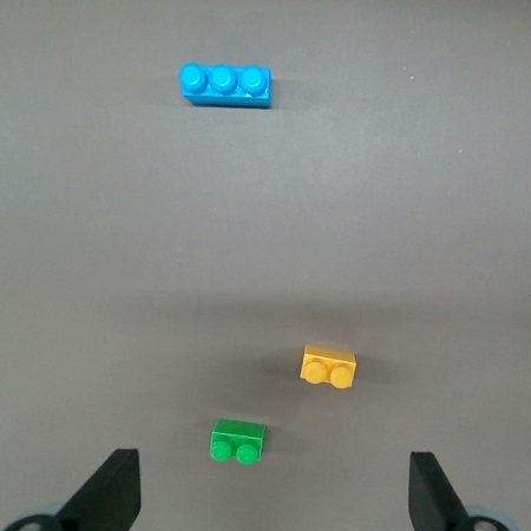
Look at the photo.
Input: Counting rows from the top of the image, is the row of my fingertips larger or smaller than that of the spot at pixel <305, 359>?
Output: Larger
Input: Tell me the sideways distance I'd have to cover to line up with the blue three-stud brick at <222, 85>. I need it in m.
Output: 0.078 meters to the left
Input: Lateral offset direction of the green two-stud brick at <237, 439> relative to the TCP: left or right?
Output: Left
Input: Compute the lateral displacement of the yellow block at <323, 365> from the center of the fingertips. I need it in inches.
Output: 1.2 inches to the right
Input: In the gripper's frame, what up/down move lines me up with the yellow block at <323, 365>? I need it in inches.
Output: 2.4 inches down
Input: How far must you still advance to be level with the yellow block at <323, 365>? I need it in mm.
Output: About 369 millimeters
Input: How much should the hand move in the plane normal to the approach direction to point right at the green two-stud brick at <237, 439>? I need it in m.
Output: 0.073 meters to the left, 0.156 meters down
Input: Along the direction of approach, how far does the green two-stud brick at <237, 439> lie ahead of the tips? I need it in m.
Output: About 0.379 meters
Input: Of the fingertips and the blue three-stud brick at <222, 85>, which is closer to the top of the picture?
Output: The blue three-stud brick at <222, 85>
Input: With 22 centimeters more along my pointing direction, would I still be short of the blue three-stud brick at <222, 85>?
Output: Yes
